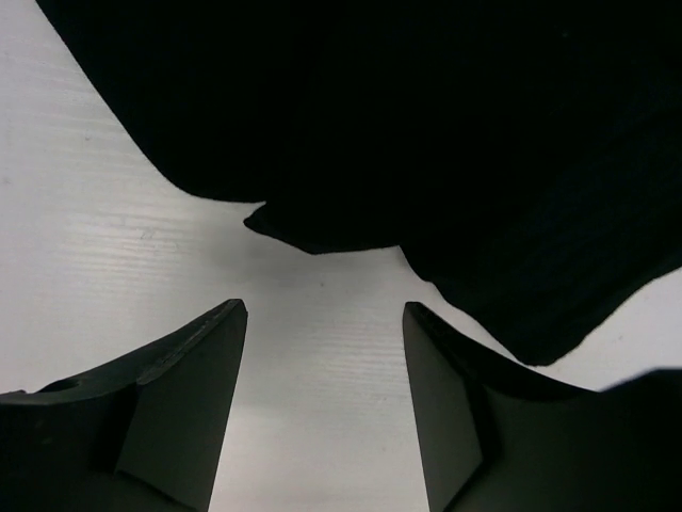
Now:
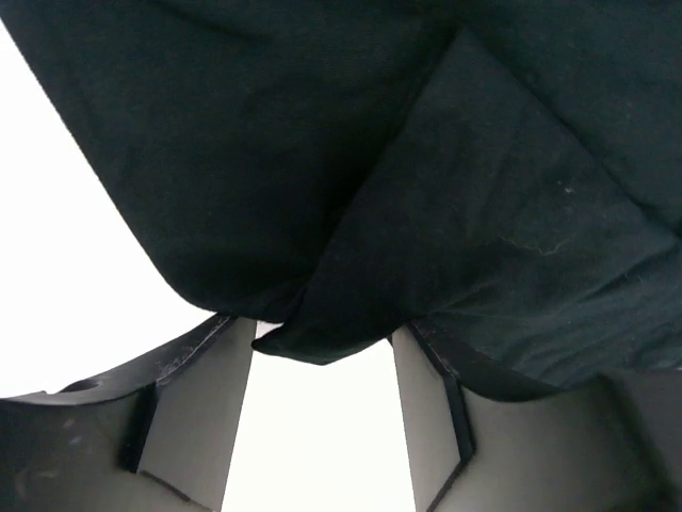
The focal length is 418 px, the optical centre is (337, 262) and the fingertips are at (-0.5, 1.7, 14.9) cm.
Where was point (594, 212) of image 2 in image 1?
[598, 55]
